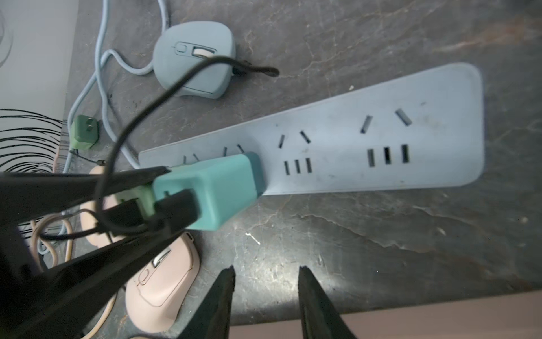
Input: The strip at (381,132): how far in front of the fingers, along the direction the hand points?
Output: 0.017 m.
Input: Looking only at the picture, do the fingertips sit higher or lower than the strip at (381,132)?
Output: Lower.
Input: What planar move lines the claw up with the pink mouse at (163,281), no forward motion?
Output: Left: 0.087 m; down: 0.065 m.
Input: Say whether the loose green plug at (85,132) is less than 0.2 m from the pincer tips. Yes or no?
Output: No.
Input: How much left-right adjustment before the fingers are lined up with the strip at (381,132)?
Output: Right: 0.049 m.
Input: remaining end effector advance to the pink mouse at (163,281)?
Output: 0.041 m.
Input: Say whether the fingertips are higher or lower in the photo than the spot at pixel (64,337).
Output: Higher.
